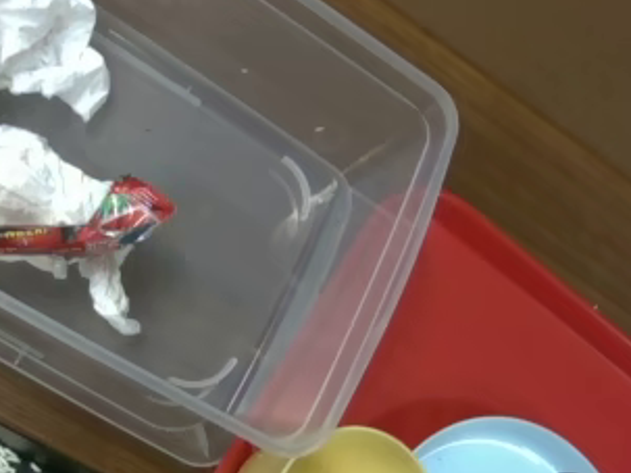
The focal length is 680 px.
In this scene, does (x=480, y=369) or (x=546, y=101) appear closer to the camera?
(x=480, y=369)

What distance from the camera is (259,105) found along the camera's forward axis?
38.9 cm

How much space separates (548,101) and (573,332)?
159mm

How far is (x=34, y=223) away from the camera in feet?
0.873

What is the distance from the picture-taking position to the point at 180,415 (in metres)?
0.332

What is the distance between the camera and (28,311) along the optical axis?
0.806 ft

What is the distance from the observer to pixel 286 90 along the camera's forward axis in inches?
14.50

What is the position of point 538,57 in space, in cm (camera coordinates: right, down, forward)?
(14.1, -11.5, 46.6)

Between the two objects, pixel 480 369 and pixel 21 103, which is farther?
pixel 480 369

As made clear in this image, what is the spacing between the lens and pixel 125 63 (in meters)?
0.371

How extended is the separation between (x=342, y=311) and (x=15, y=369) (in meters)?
0.159

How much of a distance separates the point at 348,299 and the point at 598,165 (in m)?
0.285

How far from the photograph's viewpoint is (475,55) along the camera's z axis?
485mm

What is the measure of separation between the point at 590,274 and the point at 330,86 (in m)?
0.247

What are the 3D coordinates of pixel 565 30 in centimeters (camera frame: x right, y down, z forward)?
(15.0, -12.5, 44.3)

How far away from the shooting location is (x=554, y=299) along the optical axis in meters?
0.452

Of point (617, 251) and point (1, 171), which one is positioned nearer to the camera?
point (1, 171)

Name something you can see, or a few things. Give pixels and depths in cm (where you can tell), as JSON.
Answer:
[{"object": "red wrapper", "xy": [53, 238], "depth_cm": 26.3}, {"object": "clear tub", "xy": [363, 207]}]
